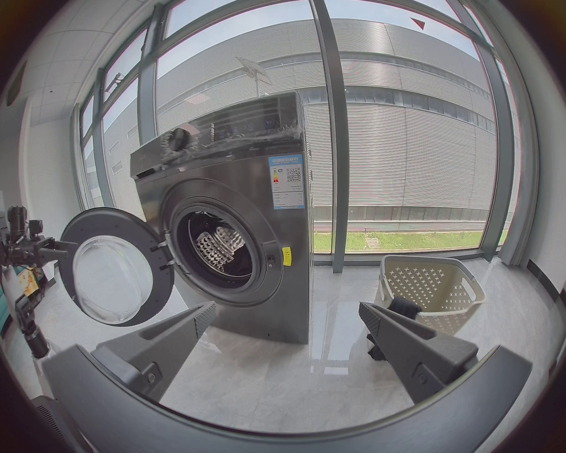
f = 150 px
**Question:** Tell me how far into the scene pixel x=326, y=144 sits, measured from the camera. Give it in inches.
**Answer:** ~32.1 in

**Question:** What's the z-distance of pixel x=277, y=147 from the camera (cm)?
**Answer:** ~27.6 cm

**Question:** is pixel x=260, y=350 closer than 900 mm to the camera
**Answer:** yes

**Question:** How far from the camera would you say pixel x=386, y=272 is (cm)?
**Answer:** ~53.6 cm

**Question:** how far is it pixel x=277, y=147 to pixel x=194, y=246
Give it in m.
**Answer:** ~0.489 m

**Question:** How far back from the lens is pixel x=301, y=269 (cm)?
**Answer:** ~38.1 cm

